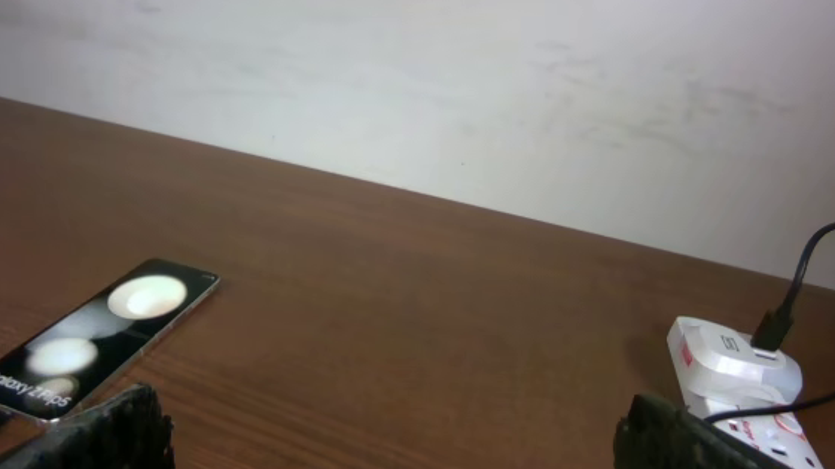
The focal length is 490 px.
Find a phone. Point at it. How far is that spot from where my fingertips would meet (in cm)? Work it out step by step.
Where the fingertips would meet: pixel (396, 412), depth ≈ 9.5 cm
Phone: pixel (39, 383), depth ≈ 29.4 cm
Forward = object depth − fingertip depth = 29.4 − 9.5 = 19.9 cm
Right of the fingertips ≈ -22.0 cm
Down from the fingertips ≈ 5.6 cm
Total distance = √(forward² + right² + down²) = √(19.9² + (-22.0)² + 5.6²) = 30.2 cm
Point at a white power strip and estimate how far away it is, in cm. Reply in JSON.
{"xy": [734, 377], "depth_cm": 31.4}
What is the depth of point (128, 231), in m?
0.473
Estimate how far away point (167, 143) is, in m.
0.692
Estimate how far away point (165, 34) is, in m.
0.653
